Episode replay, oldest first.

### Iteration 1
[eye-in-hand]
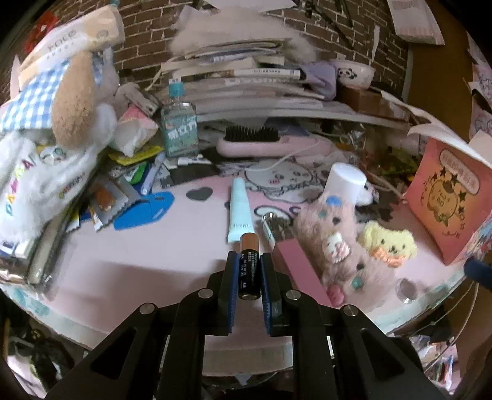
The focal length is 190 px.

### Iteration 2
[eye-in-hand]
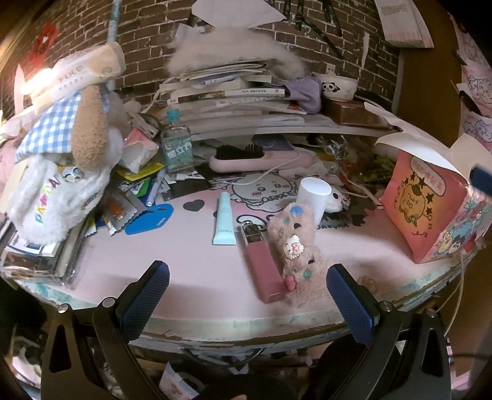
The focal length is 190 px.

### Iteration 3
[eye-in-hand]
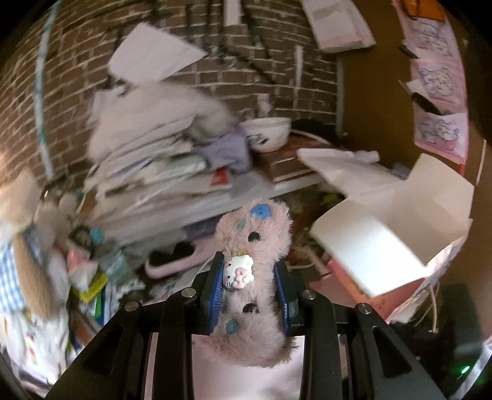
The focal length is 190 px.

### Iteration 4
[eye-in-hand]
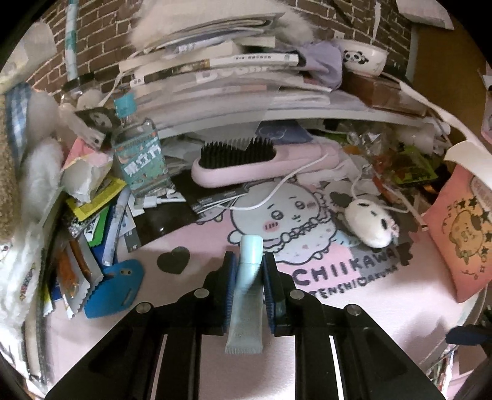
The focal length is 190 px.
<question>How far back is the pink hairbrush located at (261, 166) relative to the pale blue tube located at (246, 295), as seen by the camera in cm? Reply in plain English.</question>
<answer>Subtracting the depth of the pale blue tube located at (246, 295) from that of the pink hairbrush located at (261, 166) gives 9.4 cm.</answer>
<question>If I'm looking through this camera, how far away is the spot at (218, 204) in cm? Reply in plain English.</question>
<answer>The z-distance from the camera to the spot at (218, 204) is 19.0 cm.</answer>
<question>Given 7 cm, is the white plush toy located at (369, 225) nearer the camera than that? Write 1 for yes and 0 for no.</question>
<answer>0</answer>
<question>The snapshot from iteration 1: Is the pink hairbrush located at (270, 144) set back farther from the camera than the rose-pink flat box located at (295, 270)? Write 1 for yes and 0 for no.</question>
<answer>1</answer>
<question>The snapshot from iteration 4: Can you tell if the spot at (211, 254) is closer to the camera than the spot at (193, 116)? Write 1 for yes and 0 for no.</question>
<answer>1</answer>
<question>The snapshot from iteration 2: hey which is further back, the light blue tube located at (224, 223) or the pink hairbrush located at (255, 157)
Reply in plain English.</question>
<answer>Between the light blue tube located at (224, 223) and the pink hairbrush located at (255, 157), the object deeper in the scene is the pink hairbrush.</answer>
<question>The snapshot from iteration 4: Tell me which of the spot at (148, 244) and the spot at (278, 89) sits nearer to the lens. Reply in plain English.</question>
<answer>Of the spot at (278, 89) and the spot at (148, 244), the one nearer the lens is the spot at (148, 244).</answer>
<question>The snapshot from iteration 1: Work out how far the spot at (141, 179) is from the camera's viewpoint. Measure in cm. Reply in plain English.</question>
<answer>The spot at (141, 179) lies at roughly 20.4 cm from the camera.</answer>
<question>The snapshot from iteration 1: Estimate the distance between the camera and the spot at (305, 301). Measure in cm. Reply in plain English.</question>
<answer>The distance between the lens and the spot at (305, 301) is 7.5 cm.</answer>
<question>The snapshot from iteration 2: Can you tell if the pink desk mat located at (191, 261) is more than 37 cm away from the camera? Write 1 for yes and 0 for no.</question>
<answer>0</answer>
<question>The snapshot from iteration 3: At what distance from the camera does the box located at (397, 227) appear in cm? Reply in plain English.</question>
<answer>Seen from the camera, the box located at (397, 227) lies at a depth of 26.8 cm.</answer>
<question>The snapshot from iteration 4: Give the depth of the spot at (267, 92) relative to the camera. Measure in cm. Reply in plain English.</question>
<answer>The camera sees the spot at (267, 92) at a depth of 20.3 cm.</answer>
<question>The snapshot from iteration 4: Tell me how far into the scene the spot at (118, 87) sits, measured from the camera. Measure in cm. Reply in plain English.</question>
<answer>The distance from the camera to the spot at (118, 87) is 22.9 cm.</answer>
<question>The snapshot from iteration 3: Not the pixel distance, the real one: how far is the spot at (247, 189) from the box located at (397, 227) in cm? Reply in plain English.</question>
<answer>A straight line from the spot at (247, 189) to the box located at (397, 227) would be 30.0 cm long.</answer>
